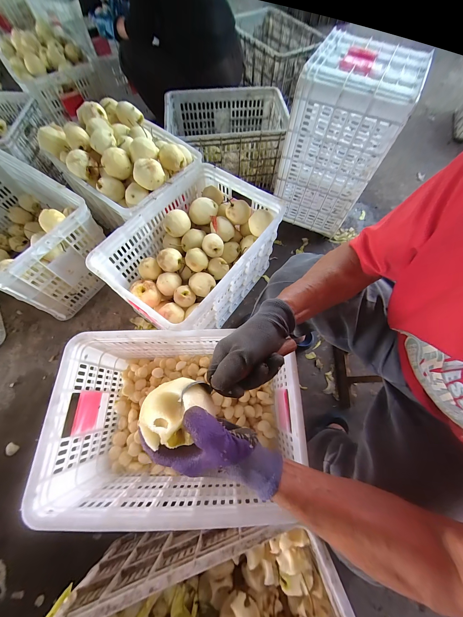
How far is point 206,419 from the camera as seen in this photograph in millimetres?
218

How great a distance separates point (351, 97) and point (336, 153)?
0.462 ft

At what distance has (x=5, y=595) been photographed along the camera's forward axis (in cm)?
55.3

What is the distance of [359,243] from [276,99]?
3.747ft

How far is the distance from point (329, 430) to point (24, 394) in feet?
3.212

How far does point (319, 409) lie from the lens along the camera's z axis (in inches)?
28.86

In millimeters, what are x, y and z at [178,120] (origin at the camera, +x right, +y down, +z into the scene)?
(-258, -921, 1083)

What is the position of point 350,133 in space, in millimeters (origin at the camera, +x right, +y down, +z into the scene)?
(346, -508, 641)

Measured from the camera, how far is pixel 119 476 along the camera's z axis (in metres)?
0.583

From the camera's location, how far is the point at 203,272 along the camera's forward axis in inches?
28.33

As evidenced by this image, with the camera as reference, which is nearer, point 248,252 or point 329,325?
point 329,325

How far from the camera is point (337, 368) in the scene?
78.9 centimetres

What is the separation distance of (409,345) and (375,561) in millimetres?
288

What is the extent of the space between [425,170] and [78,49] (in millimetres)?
1923

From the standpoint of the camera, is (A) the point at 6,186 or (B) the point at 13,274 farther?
(A) the point at 6,186

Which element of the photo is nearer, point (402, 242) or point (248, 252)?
point (402, 242)

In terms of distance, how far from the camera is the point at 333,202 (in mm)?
841

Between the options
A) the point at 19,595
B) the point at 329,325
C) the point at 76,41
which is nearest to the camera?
the point at 329,325

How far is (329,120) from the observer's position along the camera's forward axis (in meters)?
0.614

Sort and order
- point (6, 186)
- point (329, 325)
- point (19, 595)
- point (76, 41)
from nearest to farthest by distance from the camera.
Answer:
1. point (329, 325)
2. point (19, 595)
3. point (6, 186)
4. point (76, 41)

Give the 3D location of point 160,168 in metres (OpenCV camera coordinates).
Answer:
(-0.213, -0.421, 0.665)

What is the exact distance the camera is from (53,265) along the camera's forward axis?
697 millimetres

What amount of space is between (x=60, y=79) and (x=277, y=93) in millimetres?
1047
